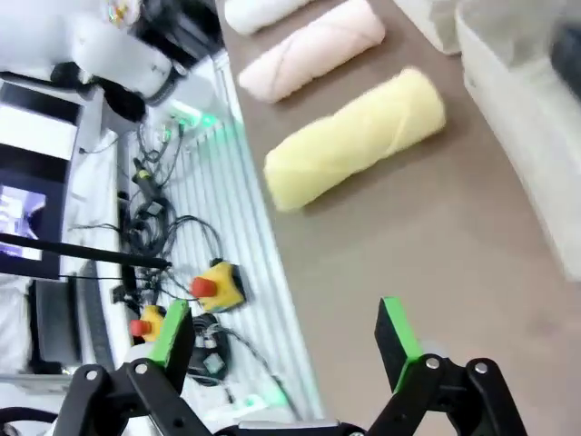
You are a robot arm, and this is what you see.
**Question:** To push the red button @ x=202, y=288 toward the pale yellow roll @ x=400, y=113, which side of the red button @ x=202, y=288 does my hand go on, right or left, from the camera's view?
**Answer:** Left.

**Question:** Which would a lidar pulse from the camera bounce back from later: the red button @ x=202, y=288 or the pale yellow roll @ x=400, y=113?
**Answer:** The red button.

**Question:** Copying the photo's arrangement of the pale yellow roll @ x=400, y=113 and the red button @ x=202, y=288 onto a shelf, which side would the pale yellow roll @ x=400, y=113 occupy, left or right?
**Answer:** Right.

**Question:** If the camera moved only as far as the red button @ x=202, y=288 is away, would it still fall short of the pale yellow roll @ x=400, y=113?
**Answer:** No.

